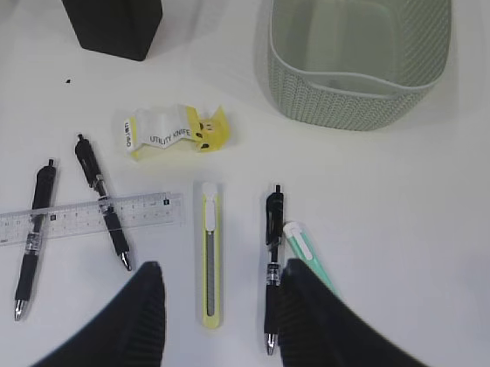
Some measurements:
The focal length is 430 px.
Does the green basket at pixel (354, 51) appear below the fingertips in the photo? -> No
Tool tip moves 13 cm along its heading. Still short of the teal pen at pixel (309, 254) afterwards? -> Yes
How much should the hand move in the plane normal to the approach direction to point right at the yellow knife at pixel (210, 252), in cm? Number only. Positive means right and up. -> -0.4, -13.5
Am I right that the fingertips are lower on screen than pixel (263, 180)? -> Yes
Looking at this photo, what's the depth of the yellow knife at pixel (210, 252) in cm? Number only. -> 37.1
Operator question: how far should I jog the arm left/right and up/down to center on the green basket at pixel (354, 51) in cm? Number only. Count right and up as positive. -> +15.5, +0.9
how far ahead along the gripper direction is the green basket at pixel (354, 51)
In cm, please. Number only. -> 38.4
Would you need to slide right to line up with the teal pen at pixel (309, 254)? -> Yes
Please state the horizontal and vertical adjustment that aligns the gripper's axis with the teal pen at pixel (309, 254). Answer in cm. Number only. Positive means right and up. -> +8.0, -13.4
